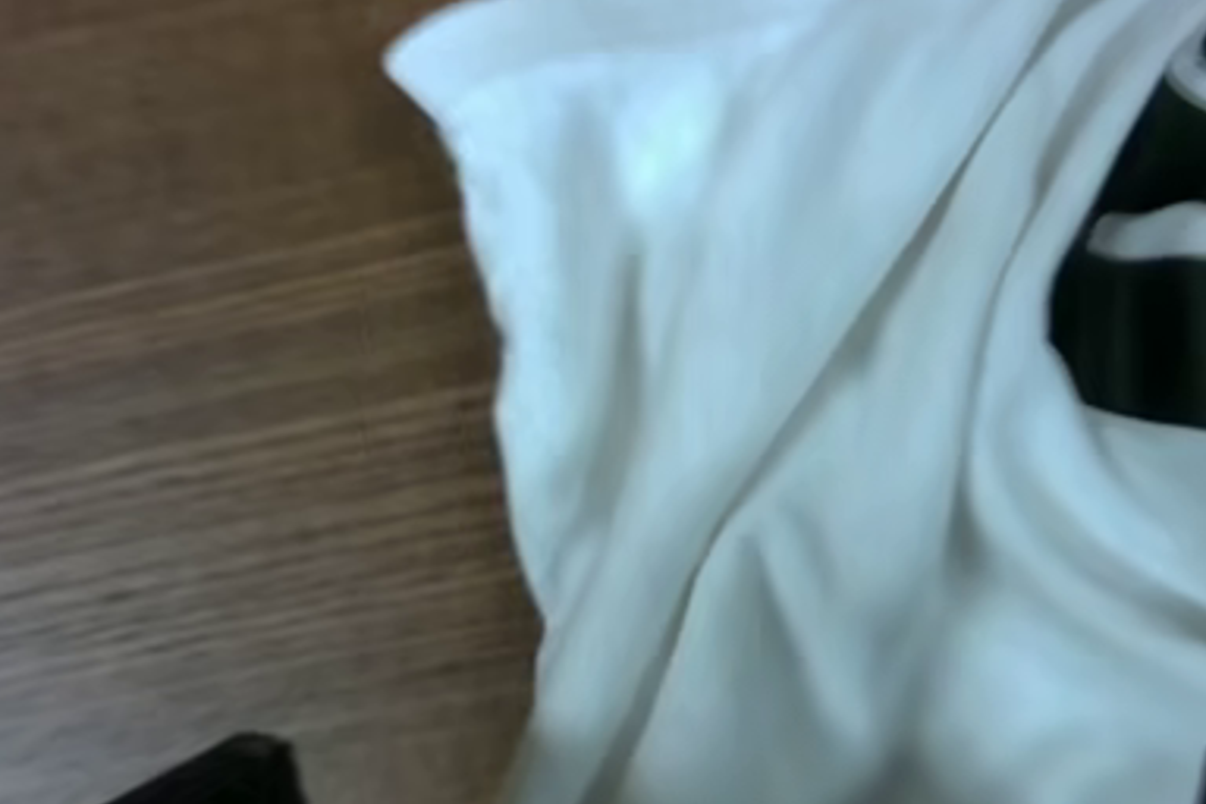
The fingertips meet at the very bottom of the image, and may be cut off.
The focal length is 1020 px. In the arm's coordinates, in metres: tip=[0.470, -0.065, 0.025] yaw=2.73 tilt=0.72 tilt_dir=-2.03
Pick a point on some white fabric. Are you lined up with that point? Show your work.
White fabric: at (931, 595)
Where the gripper would land if lowered straight down: (740, 770)
Offset right in the image ≈ 0.024 m
Offset up in the image ≈ 0.022 m
Image right, in the arm's axes = (cos(yaw), sin(yaw)) = (cos(2.73), sin(2.73)) = (-0.916, 0.400)
Image up, in the arm's axes = (-sin(yaw), cos(yaw)) = (-0.400, -0.916)
Move = offset right * image right + offset up * image up = 0.024 * (-0.916, 0.400) + 0.022 * (-0.400, -0.916) = (-0.031, -0.011) m
Target = tip + move = (0.470, -0.065) + (-0.031, -0.011) = (0.439, -0.076) m
Length of the move = sqrt((-0.031)^2 + (-0.011)^2) = 0.033 m
Lined up (within 0.02 m)? 0.033 >= 0.02, so no
